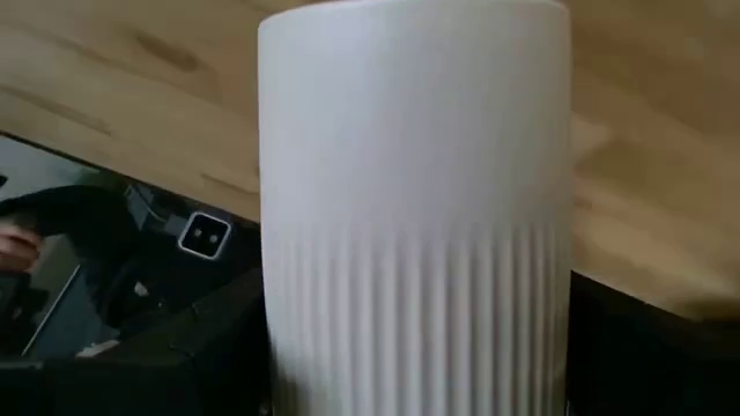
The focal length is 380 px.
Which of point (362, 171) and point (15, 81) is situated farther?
point (15, 81)

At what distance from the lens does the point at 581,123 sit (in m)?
0.139

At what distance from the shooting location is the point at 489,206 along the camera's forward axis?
0.201 ft

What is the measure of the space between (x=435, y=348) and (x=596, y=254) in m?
0.216

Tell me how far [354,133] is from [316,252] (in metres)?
0.021

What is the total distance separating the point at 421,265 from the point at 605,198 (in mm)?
157

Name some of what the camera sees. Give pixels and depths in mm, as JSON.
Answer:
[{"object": "cup", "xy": [417, 231], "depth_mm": 60}]

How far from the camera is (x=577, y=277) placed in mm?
89

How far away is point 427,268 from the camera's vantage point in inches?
2.37

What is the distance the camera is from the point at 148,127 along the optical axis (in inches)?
9.90

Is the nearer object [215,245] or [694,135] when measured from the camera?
[694,135]

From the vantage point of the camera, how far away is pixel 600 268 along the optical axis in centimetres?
25.3

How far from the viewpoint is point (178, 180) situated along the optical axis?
1.110 feet

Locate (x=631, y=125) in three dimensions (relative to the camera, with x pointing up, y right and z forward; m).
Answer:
(0.030, 0.091, 0.133)

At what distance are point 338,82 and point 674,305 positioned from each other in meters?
0.323

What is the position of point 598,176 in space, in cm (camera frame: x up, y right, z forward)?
(1.4, 9.8, 16.5)

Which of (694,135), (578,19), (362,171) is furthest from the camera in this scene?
(694,135)

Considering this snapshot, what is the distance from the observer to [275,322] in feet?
0.239
